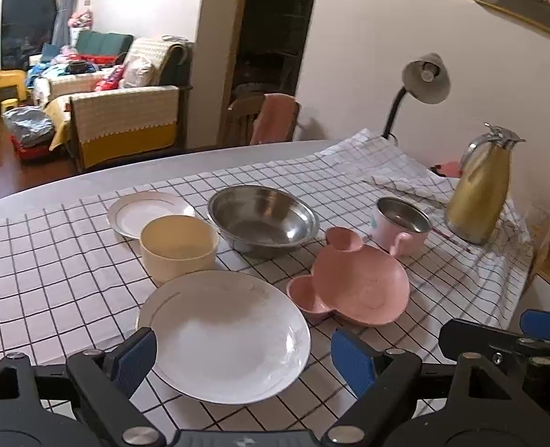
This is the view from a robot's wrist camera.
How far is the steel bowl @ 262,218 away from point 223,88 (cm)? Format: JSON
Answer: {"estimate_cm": 214.1}
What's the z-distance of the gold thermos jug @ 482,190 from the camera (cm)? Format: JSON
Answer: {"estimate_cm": 73.7}
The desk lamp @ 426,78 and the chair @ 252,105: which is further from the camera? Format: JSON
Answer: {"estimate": "chair"}
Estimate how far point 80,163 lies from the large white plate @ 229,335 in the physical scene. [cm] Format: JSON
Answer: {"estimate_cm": 201.7}
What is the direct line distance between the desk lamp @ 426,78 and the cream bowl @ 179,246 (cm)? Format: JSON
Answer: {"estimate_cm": 82.3}
